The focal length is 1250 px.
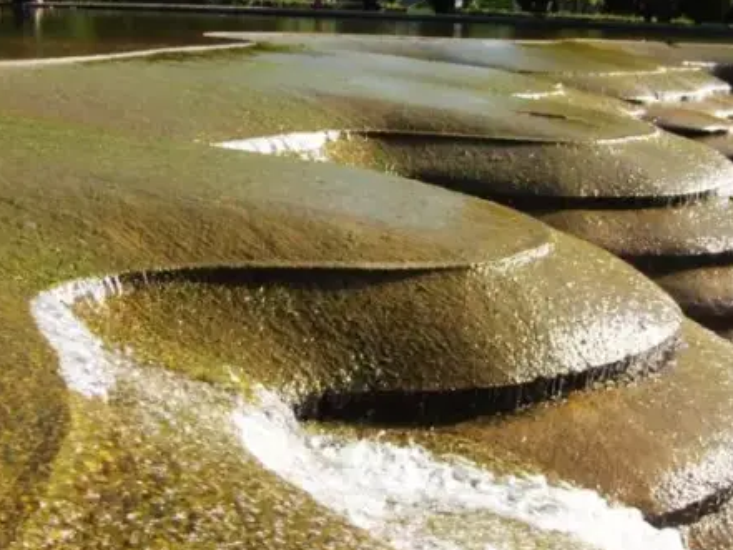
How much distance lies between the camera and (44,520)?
3.71 m

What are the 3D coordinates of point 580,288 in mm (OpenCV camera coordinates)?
(1272, 79, 7406)

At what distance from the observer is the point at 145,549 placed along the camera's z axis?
3.70 meters

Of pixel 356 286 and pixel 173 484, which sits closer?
pixel 173 484

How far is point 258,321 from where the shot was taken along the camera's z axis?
251 inches

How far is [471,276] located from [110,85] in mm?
5803

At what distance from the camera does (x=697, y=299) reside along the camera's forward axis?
984cm

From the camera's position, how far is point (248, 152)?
30.5ft

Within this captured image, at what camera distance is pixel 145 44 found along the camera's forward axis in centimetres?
1760

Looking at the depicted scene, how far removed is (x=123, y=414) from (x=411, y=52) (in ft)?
49.9

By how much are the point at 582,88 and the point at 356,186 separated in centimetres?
818

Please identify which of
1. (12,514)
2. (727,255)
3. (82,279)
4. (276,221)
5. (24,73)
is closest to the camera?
(12,514)

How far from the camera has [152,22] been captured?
26382 mm

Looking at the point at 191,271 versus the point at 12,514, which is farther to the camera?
the point at 191,271

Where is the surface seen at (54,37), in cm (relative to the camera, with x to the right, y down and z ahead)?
(-476, -362, 1889)

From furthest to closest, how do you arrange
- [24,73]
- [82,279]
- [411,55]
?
[411,55] > [24,73] > [82,279]

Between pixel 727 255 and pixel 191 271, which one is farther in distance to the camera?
pixel 727 255

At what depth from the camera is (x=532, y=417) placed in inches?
259

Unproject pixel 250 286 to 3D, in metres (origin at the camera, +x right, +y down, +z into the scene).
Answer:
(-0.61, 0.06, 6.57)

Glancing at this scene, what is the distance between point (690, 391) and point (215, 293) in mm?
2842

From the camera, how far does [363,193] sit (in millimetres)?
8276

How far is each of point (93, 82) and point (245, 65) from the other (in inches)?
110

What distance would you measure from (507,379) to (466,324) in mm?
374
